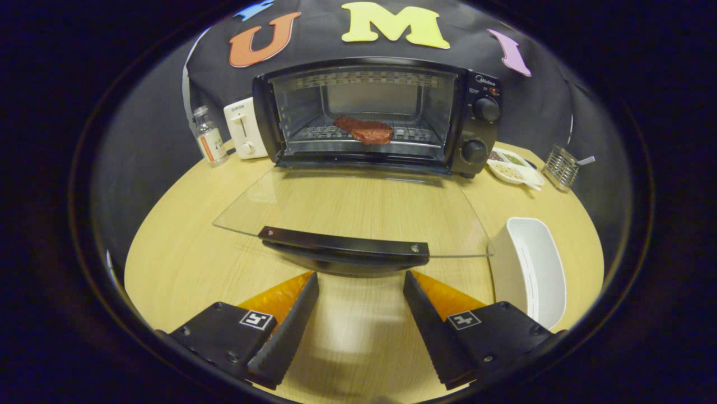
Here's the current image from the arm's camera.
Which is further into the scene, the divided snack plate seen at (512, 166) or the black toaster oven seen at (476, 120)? the divided snack plate
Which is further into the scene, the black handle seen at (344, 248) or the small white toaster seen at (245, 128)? the small white toaster
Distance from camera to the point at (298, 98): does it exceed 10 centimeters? yep
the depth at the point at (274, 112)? approximately 21.3 centimeters
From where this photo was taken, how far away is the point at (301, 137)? approximately 28.1 centimeters
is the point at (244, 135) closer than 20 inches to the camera yep
